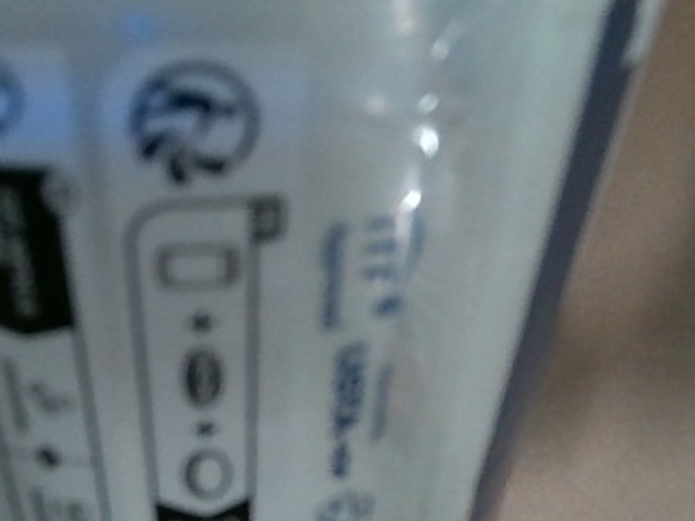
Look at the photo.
- Is distance camera to point (509, 256) smaller than 4 centimetres? Return a boolean.
- false
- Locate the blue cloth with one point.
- blue cloth not visible
- From the camera, how far is point (78, 224)? Round it. Write numbers in words.
- five centimetres
- Give the pixel coordinates of a can.
- (217, 292)
